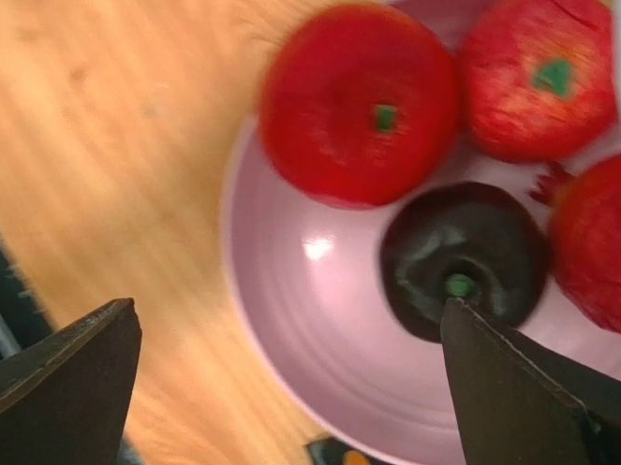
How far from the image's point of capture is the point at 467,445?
12.6cm

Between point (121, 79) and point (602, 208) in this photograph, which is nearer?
point (602, 208)

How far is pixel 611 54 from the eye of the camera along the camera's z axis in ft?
0.652

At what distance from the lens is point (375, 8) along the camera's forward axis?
212 mm

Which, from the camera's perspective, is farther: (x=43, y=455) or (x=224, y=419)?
(x=224, y=419)

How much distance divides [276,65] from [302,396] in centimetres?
13.5

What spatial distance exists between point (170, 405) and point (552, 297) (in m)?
0.185

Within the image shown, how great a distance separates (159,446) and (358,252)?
13.9 cm

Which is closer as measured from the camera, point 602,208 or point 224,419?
point 602,208

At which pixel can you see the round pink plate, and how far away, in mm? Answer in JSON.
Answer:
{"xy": [317, 331], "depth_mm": 274}

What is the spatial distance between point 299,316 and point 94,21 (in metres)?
0.184

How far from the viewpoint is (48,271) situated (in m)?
0.309

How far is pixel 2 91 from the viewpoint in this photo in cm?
31.7

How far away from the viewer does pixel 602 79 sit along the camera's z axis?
19.9 centimetres

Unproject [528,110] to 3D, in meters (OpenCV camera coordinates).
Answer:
(0.072, -0.040, 0.203)

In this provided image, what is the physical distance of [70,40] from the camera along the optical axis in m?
0.310

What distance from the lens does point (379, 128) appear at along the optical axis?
0.664ft

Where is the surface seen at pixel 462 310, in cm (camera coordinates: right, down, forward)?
(3.3, 1.7, 13.3)
